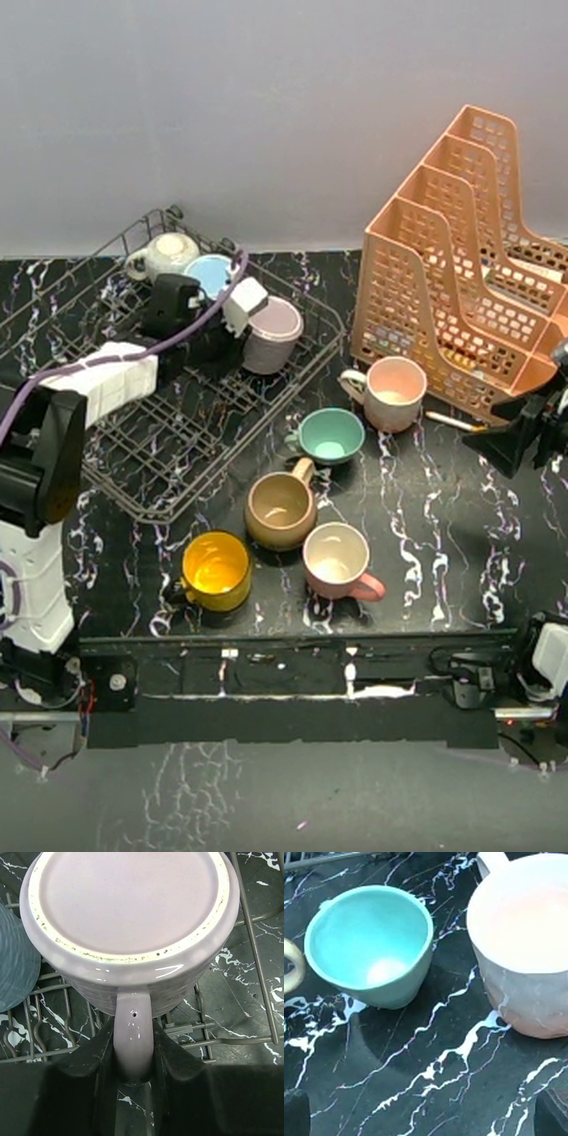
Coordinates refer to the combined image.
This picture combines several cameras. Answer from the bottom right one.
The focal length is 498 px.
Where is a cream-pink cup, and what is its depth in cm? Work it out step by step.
Position in the image: (543, 944)
Endpoints: (532, 1036), (550, 854)
Span in the image = √((550 − 532)² + (1036 − 854)²) = 183 px
Physical span ≈ 11.4 cm
Distance from the camera = focal length × physical span / span in the image = 498 × 11.4 / 183 = 31.0 cm
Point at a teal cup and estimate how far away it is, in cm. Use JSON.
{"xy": [370, 944], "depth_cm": 38.7}
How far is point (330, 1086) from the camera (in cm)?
36.2
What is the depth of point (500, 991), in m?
0.300
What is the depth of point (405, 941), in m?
0.376
